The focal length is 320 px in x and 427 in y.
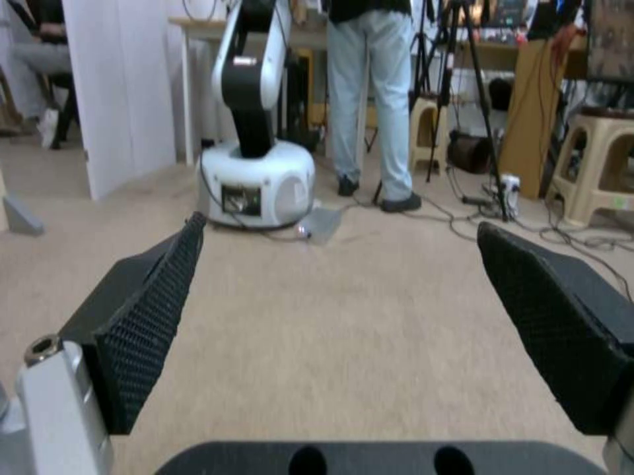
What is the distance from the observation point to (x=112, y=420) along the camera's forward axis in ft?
0.242

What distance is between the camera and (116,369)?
0.071m

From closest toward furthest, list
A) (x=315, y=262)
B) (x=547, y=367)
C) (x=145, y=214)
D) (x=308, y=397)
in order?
(x=547, y=367), (x=308, y=397), (x=315, y=262), (x=145, y=214)

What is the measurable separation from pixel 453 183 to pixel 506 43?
78.1 centimetres

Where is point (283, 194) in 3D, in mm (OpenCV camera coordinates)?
(-146, -141, 1299)

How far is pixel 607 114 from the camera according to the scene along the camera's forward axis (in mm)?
1443

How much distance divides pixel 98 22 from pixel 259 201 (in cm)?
100.7

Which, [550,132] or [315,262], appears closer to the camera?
[315,262]

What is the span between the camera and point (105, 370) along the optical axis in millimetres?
69

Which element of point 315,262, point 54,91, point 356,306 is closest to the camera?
point 356,306

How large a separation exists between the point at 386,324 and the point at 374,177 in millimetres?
1315

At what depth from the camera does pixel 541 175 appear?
1.880 metres

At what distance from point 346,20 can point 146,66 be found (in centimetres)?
112.6

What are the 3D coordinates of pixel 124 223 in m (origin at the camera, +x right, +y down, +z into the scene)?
(-0.815, -0.054, 1.330)

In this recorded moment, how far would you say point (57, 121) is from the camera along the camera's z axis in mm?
2179

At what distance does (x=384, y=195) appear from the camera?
161.6cm

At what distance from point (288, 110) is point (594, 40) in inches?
79.49

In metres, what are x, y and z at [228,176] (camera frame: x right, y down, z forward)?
(-0.358, -0.190, 1.264)

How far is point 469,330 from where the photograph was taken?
873mm

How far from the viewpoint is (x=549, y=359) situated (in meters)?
0.087

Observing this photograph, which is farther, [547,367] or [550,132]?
[550,132]

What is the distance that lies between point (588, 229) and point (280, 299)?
1.533 metres
